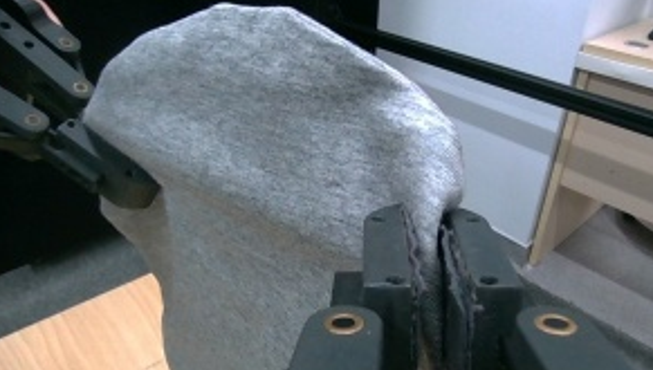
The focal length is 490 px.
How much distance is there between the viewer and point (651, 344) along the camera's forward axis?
1.228 metres

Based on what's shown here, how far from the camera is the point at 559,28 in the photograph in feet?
3.921

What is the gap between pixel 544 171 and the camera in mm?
1381

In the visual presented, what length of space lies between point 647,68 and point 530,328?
1272 mm

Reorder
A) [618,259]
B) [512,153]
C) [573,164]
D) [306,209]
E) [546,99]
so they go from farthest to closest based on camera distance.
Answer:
[618,259]
[512,153]
[573,164]
[546,99]
[306,209]

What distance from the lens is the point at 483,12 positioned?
4.412 feet

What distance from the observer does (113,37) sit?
136.3 centimetres

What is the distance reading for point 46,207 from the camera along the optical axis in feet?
5.035

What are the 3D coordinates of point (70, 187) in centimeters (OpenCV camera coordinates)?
(-76.2, 1.0, 155.9)

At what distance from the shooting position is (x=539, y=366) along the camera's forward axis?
0.057 metres

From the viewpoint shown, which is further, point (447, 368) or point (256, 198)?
point (256, 198)

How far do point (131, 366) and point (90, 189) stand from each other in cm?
40.7

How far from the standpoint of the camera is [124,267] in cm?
161.0

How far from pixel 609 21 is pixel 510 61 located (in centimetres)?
26.5

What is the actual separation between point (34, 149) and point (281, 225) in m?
0.114

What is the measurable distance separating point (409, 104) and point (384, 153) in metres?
0.015

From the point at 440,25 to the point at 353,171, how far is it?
146.4 cm

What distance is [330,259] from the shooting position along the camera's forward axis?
0.132m

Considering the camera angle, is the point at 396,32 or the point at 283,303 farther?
the point at 396,32

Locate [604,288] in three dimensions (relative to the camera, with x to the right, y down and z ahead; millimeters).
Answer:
(875, 323, 1427)

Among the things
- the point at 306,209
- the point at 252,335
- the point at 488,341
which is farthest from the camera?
the point at 252,335

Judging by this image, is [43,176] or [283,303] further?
[43,176]

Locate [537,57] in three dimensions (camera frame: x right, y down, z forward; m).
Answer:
(0.565, -0.342, 1.267)
